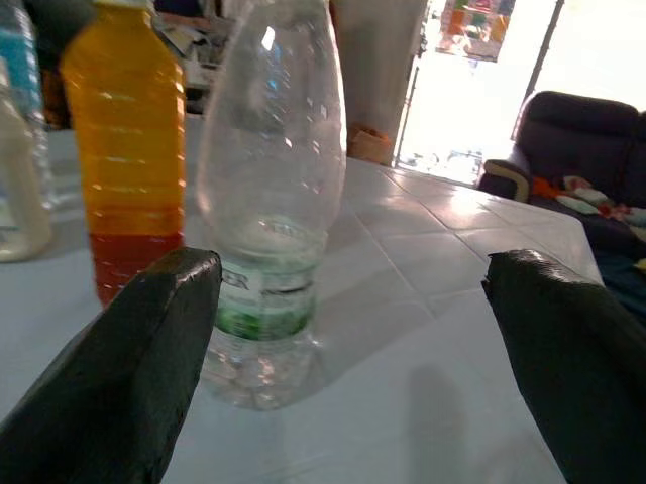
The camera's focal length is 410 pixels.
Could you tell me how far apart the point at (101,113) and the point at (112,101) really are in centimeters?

0.9 cm

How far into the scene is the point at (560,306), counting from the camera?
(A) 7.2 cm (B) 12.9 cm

(A) 7.2 cm

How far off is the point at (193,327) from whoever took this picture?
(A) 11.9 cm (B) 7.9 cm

(B) 7.9 cm

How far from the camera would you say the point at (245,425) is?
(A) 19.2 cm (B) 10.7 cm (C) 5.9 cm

(A) 19.2 cm

